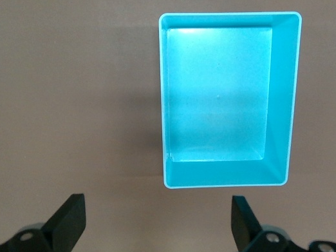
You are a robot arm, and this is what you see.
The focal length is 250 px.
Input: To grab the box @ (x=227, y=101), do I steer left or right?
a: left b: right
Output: b
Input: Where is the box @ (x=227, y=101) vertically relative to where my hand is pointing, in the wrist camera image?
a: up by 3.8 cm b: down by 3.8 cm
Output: a
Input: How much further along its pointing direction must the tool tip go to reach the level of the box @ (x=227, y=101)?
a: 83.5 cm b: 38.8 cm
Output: b
